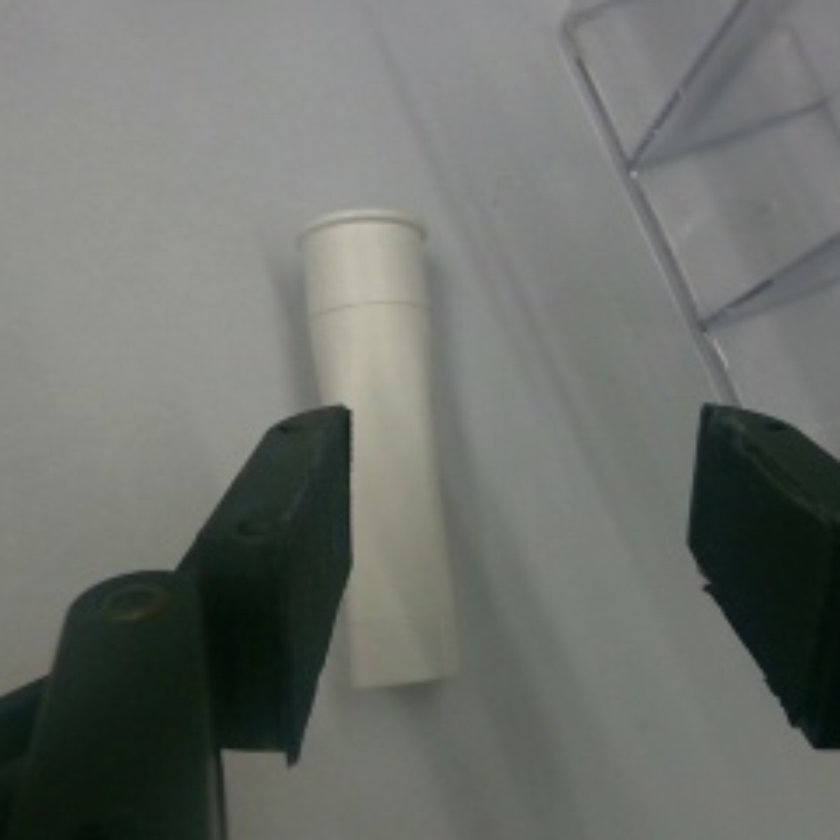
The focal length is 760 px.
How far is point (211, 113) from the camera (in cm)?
17.2
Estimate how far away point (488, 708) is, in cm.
15.6
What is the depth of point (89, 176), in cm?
16.7
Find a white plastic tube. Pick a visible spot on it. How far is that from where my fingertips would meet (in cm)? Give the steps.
Where the fingertips would meet: at (514, 463), depth ≈ 11.2 cm
White plastic tube: at (358, 243), depth ≈ 14.6 cm
Forward = object depth - fingertip depth = 14.6 - 11.2 = 3.4 cm
Right of the fingertips ≈ -2.7 cm
Down from the fingertips ≈ -4.0 cm
Straight-line distance = sqrt(forward^2 + right^2 + down^2) = sqrt(3.4^2 + (-2.7)^2 + (-4.0)^2) = 5.9 cm
